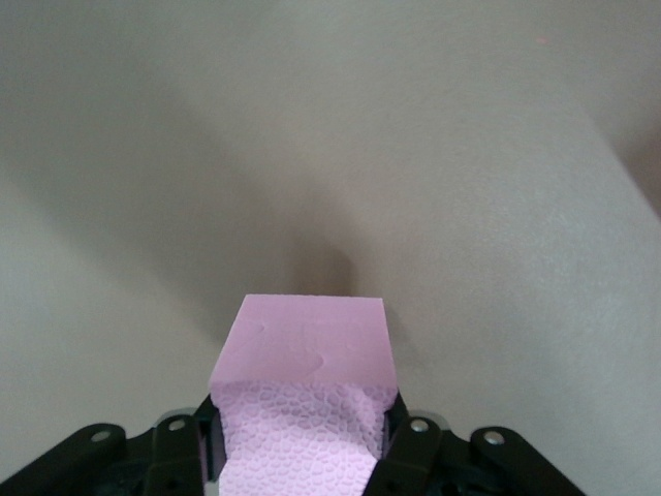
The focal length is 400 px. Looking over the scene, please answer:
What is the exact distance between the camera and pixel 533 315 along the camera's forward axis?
0.20m

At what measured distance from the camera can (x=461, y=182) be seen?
7.05 inches

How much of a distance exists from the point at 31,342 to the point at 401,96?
0.25m

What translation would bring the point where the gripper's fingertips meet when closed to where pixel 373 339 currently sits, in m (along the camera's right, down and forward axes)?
(0.024, -0.031, -0.021)

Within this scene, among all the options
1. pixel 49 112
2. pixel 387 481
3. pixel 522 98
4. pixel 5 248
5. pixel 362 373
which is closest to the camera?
pixel 387 481

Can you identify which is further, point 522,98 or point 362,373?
point 522,98

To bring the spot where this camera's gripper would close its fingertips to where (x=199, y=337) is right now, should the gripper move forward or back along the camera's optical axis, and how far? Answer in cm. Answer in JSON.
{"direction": "forward", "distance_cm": 5.4}

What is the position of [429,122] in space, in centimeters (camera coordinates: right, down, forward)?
(4.1, -5.6, 17.3)

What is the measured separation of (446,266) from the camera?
0.629 feet

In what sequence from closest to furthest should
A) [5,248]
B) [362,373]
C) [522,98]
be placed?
[362,373], [522,98], [5,248]

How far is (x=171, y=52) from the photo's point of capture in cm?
17.5

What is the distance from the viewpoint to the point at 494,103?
0.551 ft

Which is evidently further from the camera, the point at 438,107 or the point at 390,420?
the point at 438,107

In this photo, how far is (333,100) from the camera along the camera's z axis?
0.17 m

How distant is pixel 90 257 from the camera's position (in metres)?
0.21

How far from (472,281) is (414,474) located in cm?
12.2

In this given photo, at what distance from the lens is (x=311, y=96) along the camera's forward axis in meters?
0.17

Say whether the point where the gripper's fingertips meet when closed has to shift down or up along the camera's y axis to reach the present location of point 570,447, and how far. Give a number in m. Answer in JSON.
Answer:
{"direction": "down", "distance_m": 0.044}

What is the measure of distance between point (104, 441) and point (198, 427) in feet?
0.08

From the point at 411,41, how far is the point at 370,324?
116 millimetres

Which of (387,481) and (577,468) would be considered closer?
(387,481)

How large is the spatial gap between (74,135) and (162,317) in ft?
0.33

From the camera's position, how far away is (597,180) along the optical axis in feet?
0.57

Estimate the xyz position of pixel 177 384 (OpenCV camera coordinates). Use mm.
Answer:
(-91, 77, 231)

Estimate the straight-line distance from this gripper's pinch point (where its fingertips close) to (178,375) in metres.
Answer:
0.10

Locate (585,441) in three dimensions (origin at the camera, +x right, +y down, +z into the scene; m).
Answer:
(0.135, 0.102, 0.213)

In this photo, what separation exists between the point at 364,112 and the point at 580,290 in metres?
0.13
